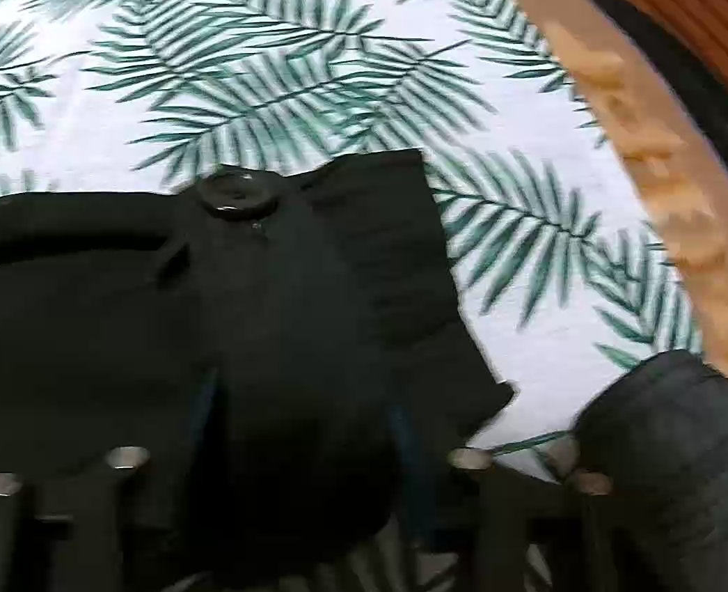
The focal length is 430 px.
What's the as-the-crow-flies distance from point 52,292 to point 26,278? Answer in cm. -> 1.4 centimetres.
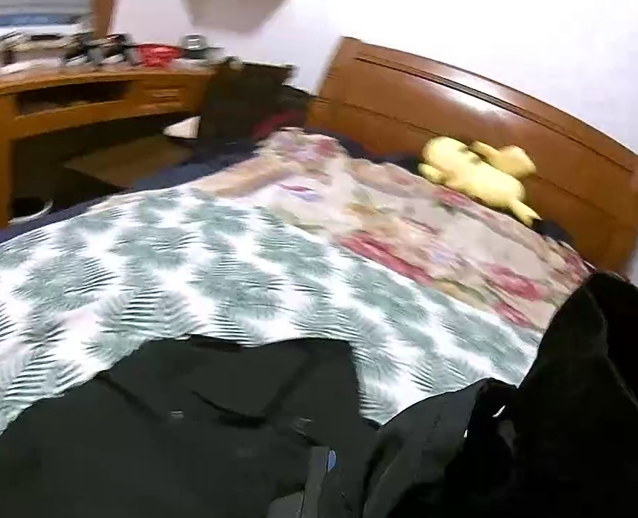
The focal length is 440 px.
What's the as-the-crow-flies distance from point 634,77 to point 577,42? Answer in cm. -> 27.7 centimetres.
